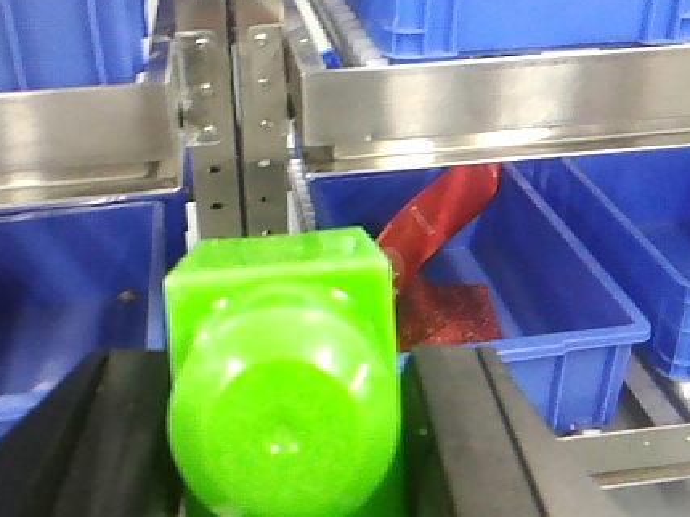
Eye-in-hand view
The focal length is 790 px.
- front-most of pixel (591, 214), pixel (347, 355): Pixel (347, 355)
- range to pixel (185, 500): 103 mm
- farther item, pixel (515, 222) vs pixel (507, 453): Pixel (515, 222)
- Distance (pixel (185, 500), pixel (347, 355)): 29 mm
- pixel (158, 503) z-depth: 96 mm
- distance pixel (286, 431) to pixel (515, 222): 1259 mm
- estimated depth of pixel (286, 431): 93 mm
